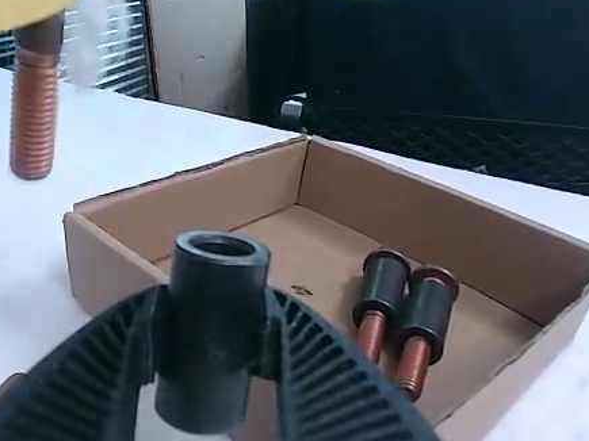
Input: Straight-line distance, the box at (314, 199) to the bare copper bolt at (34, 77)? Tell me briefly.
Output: I get 21.6cm.
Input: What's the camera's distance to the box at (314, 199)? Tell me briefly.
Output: 32.3cm or so.
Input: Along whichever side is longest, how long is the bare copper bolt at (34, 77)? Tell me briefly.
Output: around 2.7cm
